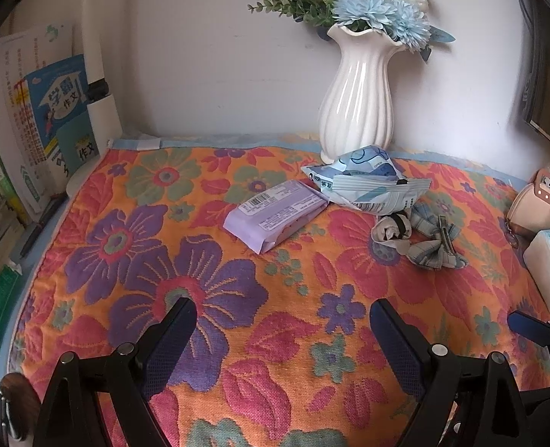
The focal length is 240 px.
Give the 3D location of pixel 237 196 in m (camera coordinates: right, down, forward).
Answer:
(-0.037, -0.026, 0.225)

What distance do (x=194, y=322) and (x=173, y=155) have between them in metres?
0.246

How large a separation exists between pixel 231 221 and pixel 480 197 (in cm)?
35.2

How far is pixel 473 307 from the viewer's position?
0.131 meters

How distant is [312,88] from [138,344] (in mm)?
365

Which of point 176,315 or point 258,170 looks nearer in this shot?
point 176,315

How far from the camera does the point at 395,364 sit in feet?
0.237

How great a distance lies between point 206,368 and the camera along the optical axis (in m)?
0.110

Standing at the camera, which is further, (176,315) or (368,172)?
(368,172)

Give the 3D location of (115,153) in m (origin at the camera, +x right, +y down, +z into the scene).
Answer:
(-0.229, -0.104, 0.270)

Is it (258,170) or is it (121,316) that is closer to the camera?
(121,316)

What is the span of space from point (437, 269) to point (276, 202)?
150 mm

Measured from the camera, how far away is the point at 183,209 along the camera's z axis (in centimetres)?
21.2

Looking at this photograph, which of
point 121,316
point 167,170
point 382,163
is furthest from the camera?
point 167,170

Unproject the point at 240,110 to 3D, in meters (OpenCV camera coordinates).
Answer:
(-0.055, -0.178, 0.337)

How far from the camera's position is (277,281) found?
15.7 cm

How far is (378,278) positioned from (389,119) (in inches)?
6.93

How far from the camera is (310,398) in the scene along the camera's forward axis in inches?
3.91

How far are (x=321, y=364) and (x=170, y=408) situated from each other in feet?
0.300

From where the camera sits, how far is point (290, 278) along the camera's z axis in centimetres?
15.9

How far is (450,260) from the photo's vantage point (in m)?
0.152

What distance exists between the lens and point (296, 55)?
0.907 ft

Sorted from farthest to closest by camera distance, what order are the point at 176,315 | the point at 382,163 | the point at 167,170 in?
the point at 167,170 → the point at 382,163 → the point at 176,315
